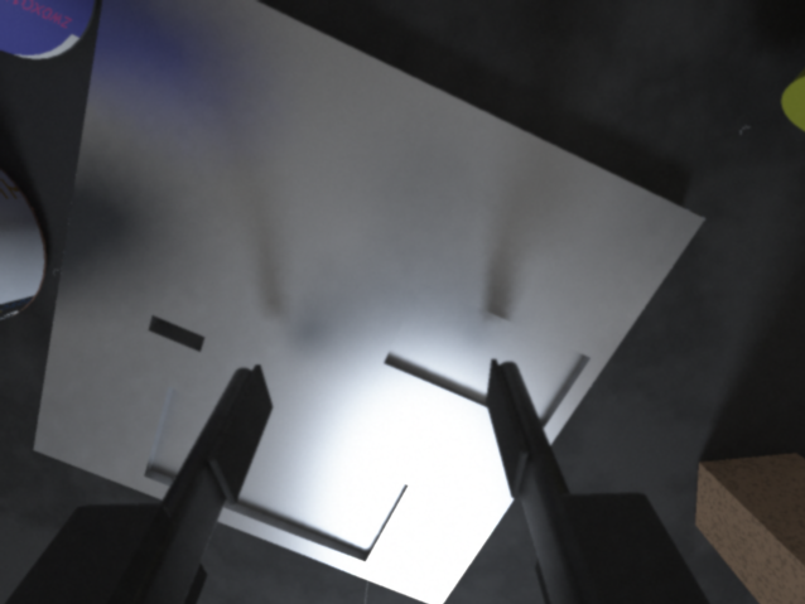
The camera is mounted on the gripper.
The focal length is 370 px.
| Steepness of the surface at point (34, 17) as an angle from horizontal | 90° |
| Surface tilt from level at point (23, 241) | 90° |
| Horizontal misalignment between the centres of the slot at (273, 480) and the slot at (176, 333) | 7.6 centimeters |
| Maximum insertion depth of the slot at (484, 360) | 0.4 centimeters |
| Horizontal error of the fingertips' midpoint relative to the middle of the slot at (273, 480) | 7.9 centimeters |
